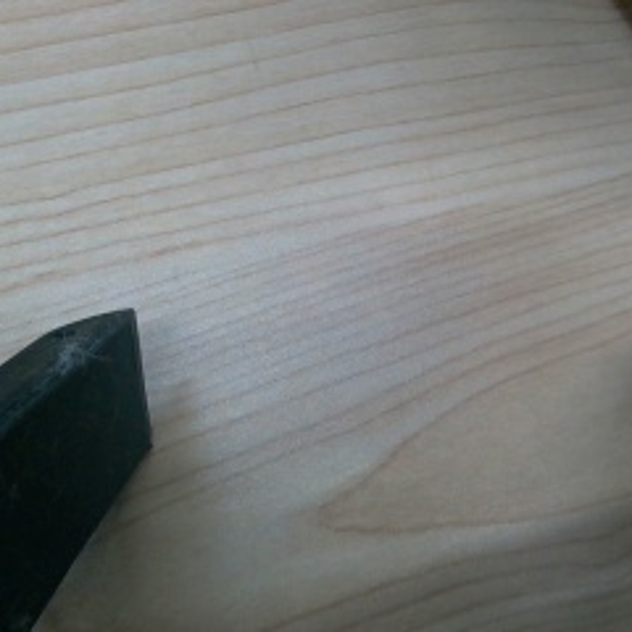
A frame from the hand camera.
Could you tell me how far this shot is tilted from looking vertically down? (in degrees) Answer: 25°.
